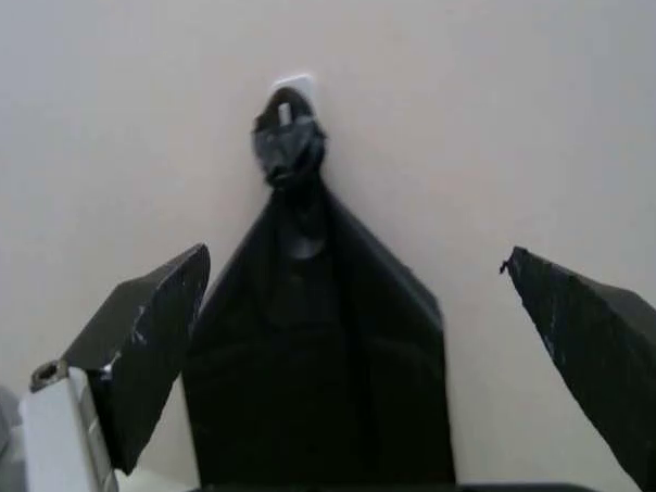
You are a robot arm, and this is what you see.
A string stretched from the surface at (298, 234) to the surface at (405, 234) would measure 114mm.
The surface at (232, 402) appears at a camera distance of 380mm.
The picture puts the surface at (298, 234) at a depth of 371mm.
